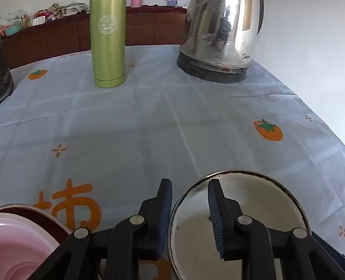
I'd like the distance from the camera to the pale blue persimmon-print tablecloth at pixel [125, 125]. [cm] 23.6 cm
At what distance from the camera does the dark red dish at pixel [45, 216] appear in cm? 8.7 cm
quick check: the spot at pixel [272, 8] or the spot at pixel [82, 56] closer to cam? the spot at pixel [82, 56]
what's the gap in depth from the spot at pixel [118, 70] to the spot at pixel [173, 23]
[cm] 139.3 cm
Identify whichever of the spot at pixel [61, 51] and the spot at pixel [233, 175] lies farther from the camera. the spot at pixel [61, 51]
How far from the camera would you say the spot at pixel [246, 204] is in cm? 14.1 cm
